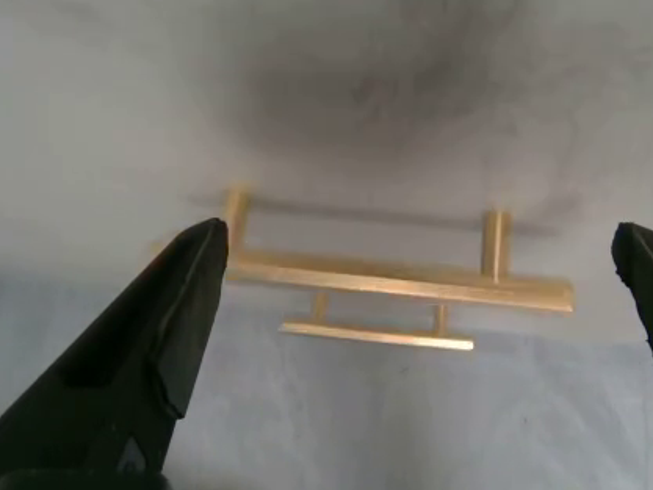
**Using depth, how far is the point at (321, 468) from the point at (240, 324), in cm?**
Approximately 17.1 centimeters

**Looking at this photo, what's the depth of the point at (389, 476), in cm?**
Approximately 50.4 centimeters

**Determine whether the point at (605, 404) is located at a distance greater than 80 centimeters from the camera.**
No

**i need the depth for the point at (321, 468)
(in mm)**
Approximately 515 millimeters

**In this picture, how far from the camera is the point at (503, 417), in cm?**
Approximately 50.8 centimeters

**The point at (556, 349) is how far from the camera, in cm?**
Approximately 51.6 centimeters

